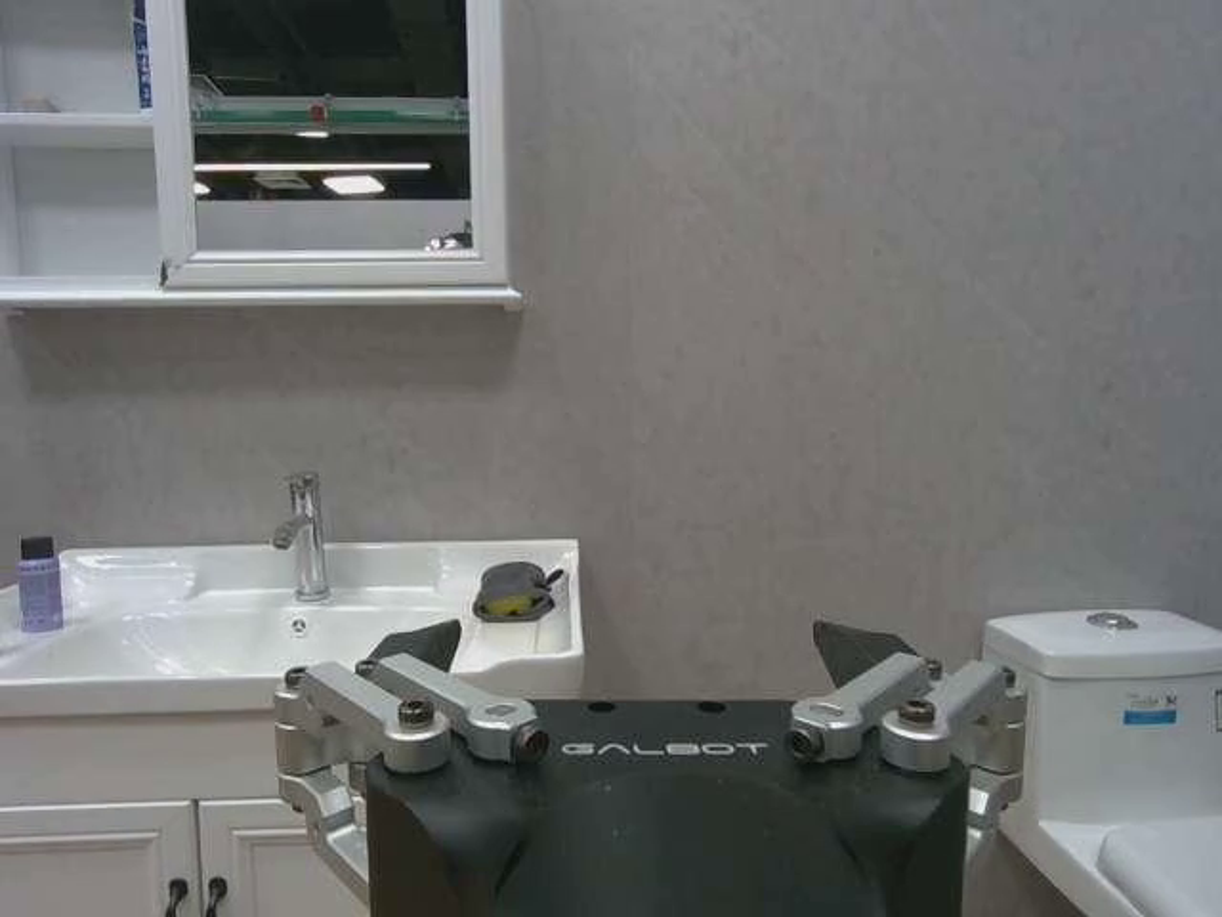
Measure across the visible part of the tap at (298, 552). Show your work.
Real size ≈ 18.5 cm
Endpoints: (292, 475), (303, 600)
Size in the image = √((303 - 292)² + (600 - 475)²) = 125 px
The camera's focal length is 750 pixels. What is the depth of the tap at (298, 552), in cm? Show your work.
Depth = focal length · real size / size in the image = 750 · 18.5 / 125 = 111.0 cm
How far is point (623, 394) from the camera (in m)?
1.118
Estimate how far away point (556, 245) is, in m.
1.079
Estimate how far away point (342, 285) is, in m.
0.984
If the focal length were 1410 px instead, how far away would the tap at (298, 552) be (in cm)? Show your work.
Depth = focal length · real size / size in the image = 1410 · 18.5 / 125 = 208.7 cm
